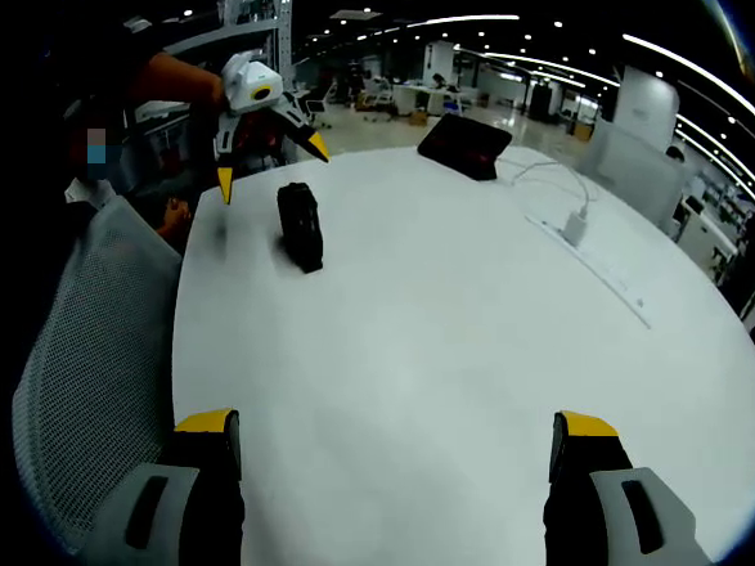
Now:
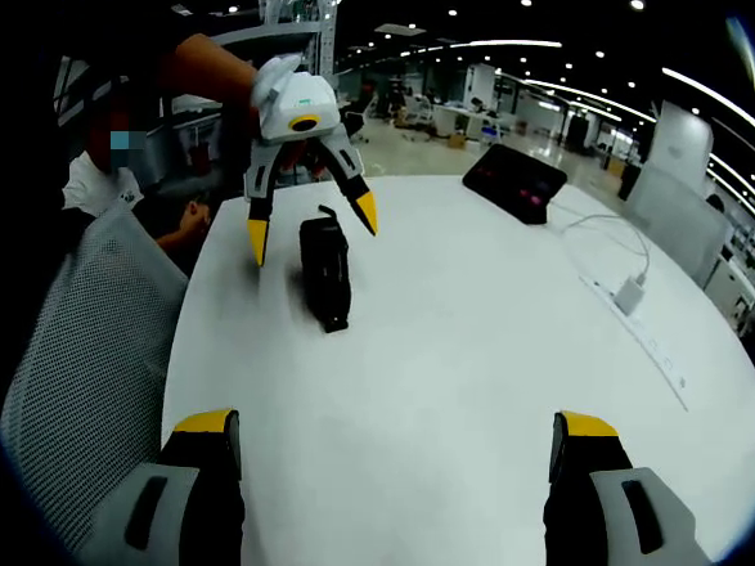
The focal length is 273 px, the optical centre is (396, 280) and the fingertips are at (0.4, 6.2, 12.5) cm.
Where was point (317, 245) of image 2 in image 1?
[291, 204]
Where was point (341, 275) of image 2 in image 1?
[313, 226]
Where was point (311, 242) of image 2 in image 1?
[287, 203]
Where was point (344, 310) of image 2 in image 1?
[318, 254]
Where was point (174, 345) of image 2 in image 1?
[175, 319]
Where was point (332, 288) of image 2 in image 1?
[308, 238]
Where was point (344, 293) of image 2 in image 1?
[317, 240]
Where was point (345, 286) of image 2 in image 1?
[317, 234]
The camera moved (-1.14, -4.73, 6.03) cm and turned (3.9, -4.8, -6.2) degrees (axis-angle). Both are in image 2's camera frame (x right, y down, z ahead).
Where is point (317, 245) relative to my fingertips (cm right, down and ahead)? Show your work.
In image 1: (291, 204)
Lens distortion: too large to triangulate
Depth by eye ≈ 25.1 cm
Right of the camera ≈ -7.6 cm
Down from the camera ≈ -3.4 cm
From the fingertips = (right, down, depth) - fingertips = (-7.6, -3.4, 25.1) - (0.4, 6.2, 12.5) = (-8.0, -9.6, 12.6) cm
Would closing now pinch that exact spot? no
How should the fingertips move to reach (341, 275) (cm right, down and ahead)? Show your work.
In image 1: (313, 226)
Lens distortion: too large to triangulate
Depth by eye ≈ 26.1 cm
Right of the camera = (x - centre x) * depth / focal length = (341 - 396) * 26.1 / 273 = -5.3 cm
Down from the camera = (y - centre y) * depth / focal length = (275 - 280) * 26.1 / 273 = -0.5 cm
From the fingertips = (right, down, depth) - fingertips = (-5.3, -0.5, 26.1) - (0.4, 6.2, 12.5) = (-5.7, -6.7, 13.6) cm
Would closing now pinch that exact spot? no
